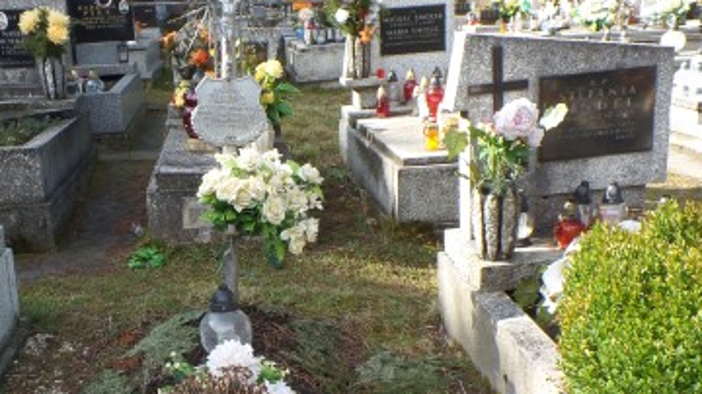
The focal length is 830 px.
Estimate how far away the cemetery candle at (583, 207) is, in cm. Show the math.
Endpoints: (580, 183), (588, 228)
True size: about 17.0 cm
Size in the image = sqrt((588 - 580)^2 + (228 - 183)^2) = 46 px
Depth = focal length * true size / size in the image = 830 * 17.0 / 46 = 306.7 cm
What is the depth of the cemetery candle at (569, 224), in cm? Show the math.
Endpoints: (578, 205), (557, 246)
True size: about 19.3 cm
Size in the image = sqrt((578 - 557)^2 + (246 - 205)^2) = 46 px
Depth = focal length * true size / size in the image = 830 * 19.3 / 46 = 348.2 cm
